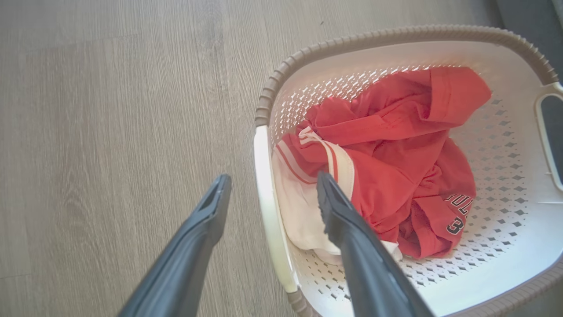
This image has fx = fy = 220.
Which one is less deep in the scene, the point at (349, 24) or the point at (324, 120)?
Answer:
The point at (324, 120).
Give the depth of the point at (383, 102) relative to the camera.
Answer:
Approx. 238 millimetres.
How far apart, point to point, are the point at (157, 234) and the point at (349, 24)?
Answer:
Approx. 435 millimetres.
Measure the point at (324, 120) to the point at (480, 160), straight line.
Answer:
Approx. 209 millimetres.
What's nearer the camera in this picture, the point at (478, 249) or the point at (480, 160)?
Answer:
The point at (478, 249).
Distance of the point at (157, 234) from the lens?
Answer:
Approx. 284 millimetres.
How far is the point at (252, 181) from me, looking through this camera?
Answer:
Approx. 307 millimetres.
